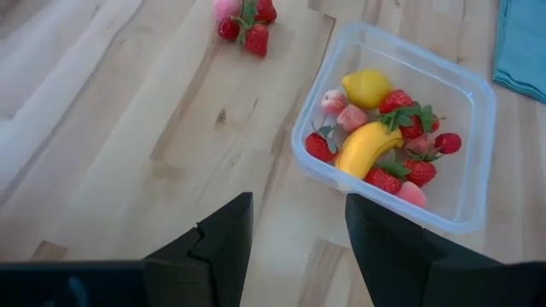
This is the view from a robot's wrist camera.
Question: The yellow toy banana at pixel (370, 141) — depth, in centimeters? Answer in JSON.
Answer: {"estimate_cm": 27.1}

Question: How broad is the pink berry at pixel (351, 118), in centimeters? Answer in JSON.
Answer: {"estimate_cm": 2.7}

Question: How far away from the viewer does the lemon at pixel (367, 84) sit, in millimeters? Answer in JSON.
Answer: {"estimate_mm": 290}

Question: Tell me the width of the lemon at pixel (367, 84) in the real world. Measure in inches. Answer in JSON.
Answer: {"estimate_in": 1.8}

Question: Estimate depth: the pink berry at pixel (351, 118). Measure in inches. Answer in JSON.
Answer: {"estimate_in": 11.3}

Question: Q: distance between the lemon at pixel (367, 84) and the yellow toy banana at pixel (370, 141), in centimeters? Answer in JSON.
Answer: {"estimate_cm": 6.4}

